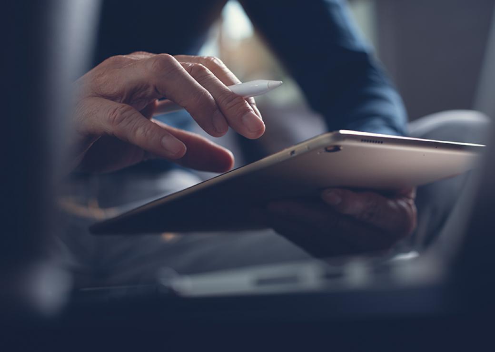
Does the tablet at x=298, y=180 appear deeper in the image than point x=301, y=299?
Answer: yes
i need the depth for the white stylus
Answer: 12.6 inches
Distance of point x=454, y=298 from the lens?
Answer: 9.4 inches
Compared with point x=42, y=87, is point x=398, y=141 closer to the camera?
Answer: no
